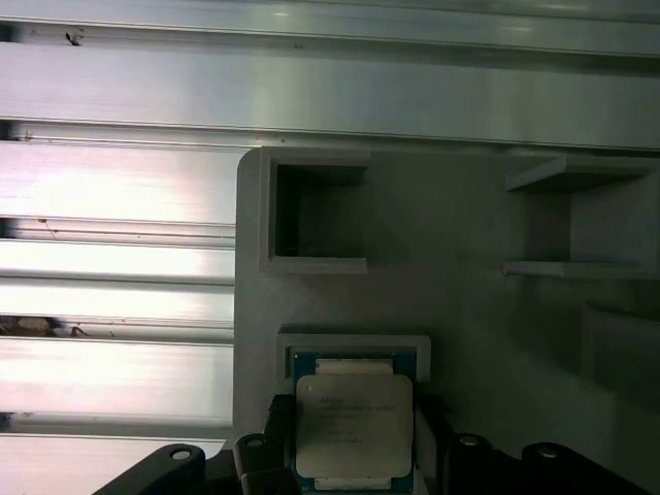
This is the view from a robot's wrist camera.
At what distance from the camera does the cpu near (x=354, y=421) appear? 5.8 inches.
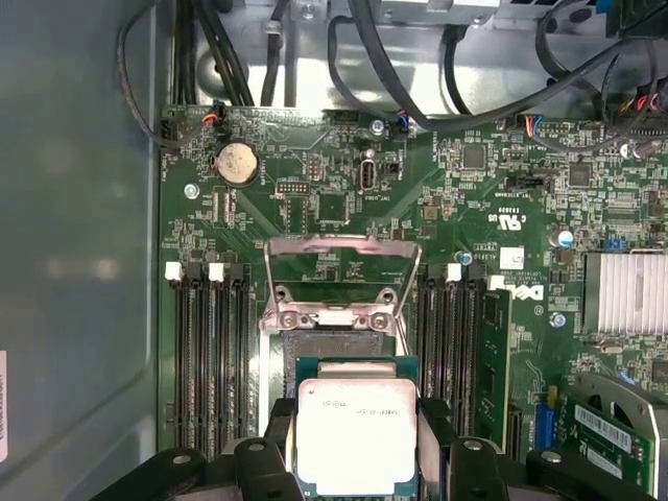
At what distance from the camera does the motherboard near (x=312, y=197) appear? 8.6 inches.
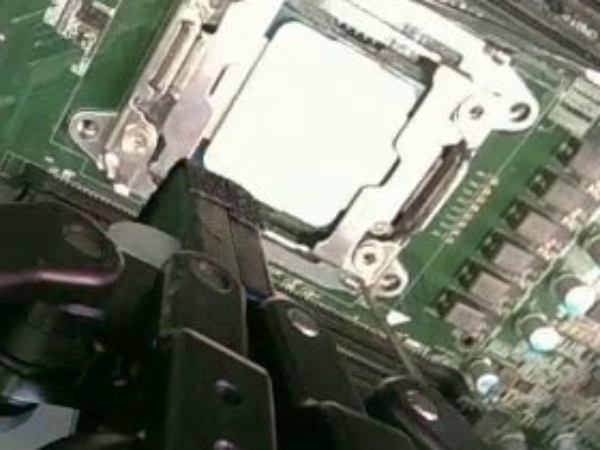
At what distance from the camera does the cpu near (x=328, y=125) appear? 8.6 inches.
